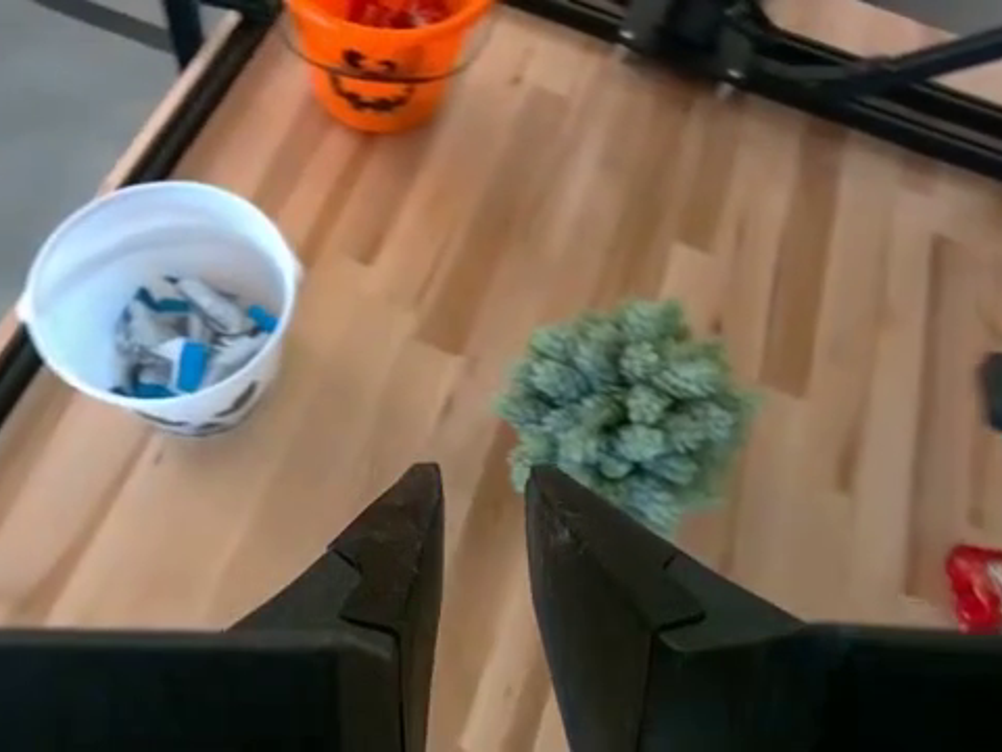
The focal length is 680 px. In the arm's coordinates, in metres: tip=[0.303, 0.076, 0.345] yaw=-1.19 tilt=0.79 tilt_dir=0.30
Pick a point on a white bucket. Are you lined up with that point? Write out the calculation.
White bucket: pixel (176, 228)
Spot straight below the gripper: (403, 648)
Gap right in the picture: about -0.154 m
Gap up in the picture: about 0.247 m
Picture right, in the arm's axes = (cos(yaw), sin(yaw)) = (cos(-1.19), sin(-1.19)) = (0.372, -0.928)
Picture up, in the arm's axes = (-sin(yaw), cos(yaw)) = (0.928, 0.372)
Move = gap right * picture right + gap up * picture up = -0.154 * (0.372, -0.928) + 0.247 * (0.928, 0.372) = (0.172, 0.235) m
Goal = tip + move = (0.303, 0.076) + (0.172, 0.235) = (0.475, 0.311) m
Length of the move = sqrt(0.172^2 + 0.235^2) = 0.291 m
Lined up (within 0.02 m)? 0.291 >= 0.02, so no
